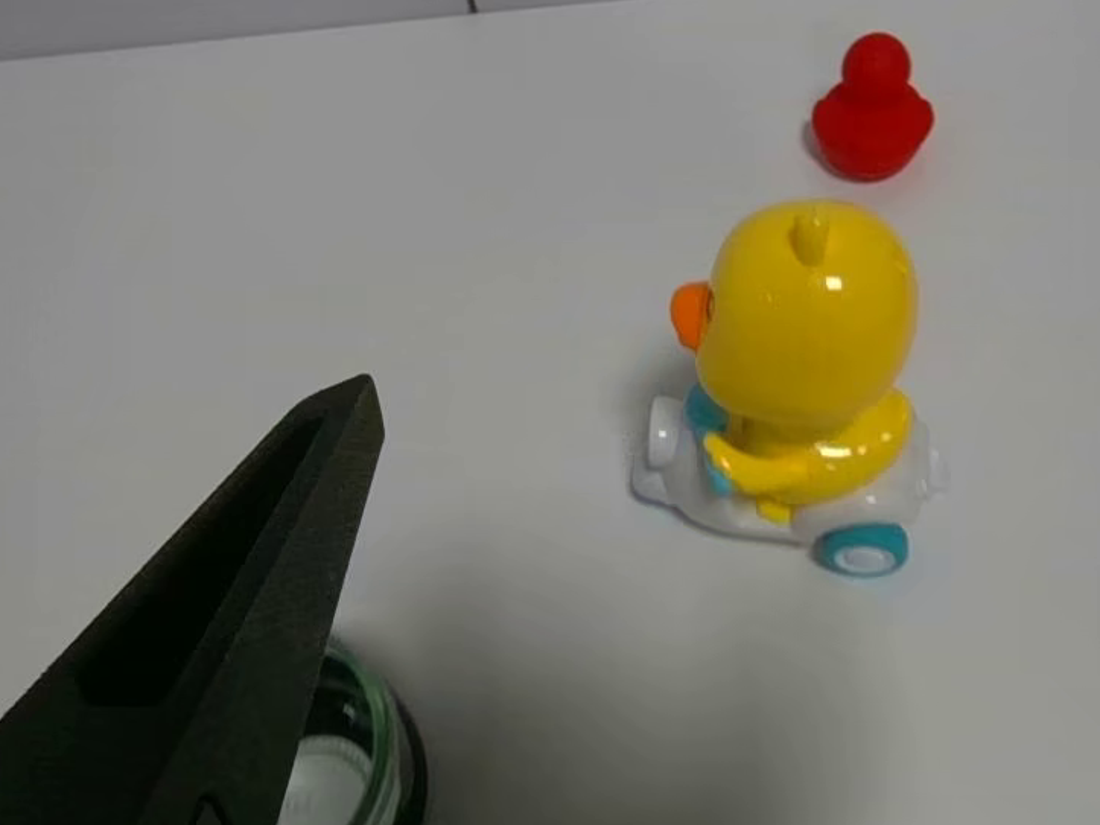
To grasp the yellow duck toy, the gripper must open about 5.2 centimetres.
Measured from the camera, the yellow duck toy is 21.5 centimetres away.
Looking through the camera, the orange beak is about 24.6 centimetres away.
